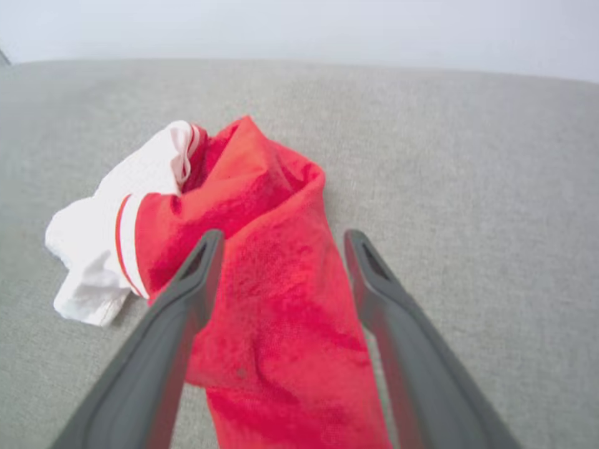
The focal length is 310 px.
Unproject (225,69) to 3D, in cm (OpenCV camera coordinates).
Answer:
(-9.8, -20.5, 39.1)

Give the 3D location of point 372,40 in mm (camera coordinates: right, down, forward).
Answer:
(124, -315, 519)

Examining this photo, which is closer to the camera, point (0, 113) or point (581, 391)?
point (581, 391)

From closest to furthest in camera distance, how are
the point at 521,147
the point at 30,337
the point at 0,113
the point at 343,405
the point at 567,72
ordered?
the point at 343,405 → the point at 30,337 → the point at 521,147 → the point at 0,113 → the point at 567,72

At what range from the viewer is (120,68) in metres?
0.42

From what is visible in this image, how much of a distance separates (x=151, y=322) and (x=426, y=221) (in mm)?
210

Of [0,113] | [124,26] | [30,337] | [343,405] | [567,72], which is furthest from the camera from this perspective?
[124,26]

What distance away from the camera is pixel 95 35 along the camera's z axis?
641mm

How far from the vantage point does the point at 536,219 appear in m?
0.23

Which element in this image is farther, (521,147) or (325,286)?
(521,147)

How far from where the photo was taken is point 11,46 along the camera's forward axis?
0.72m

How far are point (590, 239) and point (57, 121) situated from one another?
53.0cm

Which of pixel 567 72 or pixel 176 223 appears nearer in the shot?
pixel 176 223

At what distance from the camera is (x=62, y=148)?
0.31 metres

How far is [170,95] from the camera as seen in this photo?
0.35 m

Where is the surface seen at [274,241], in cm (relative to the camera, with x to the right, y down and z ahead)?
(-1.4, 0.9, 17.0)

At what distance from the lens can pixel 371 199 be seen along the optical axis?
0.24 meters

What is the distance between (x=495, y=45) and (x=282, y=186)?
0.51 metres

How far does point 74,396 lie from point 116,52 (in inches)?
29.66

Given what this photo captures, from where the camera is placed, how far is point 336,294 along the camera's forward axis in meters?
0.18

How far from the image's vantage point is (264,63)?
1.309 feet

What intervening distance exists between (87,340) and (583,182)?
1.307 ft

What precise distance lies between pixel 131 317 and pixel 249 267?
0.11 m
